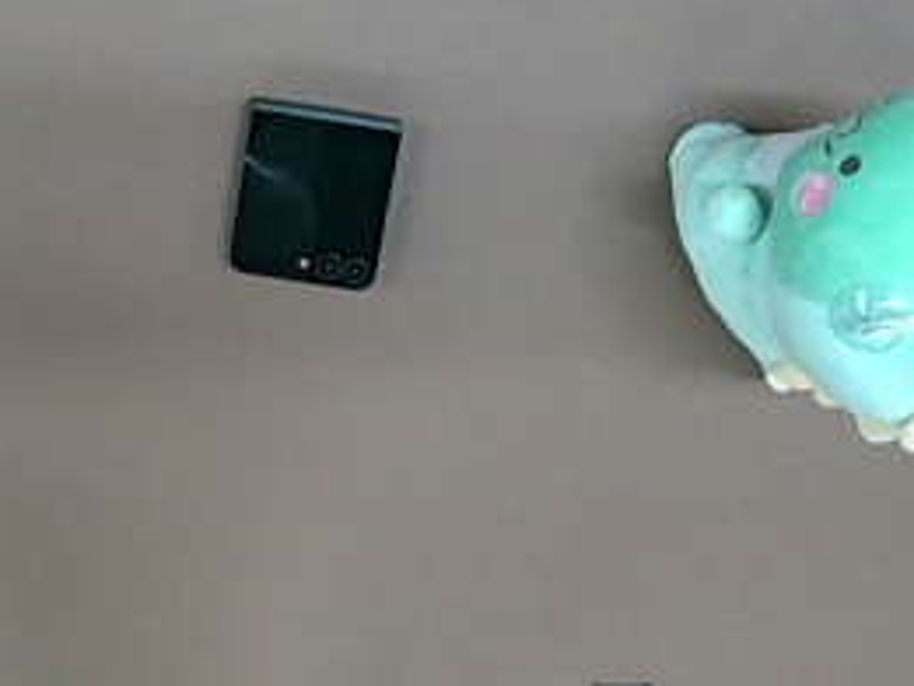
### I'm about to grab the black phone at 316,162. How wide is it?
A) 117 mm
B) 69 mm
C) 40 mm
B

